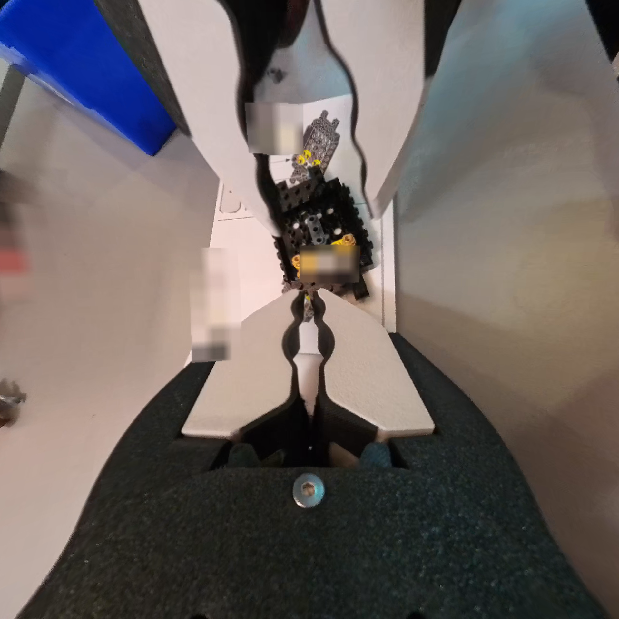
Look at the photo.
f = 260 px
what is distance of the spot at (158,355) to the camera ~181 mm
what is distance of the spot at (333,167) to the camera ~179 mm
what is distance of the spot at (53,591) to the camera ~42 mm
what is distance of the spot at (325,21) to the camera ~73 mm
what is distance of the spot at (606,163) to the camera ~136 mm
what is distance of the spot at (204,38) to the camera ~77 mm
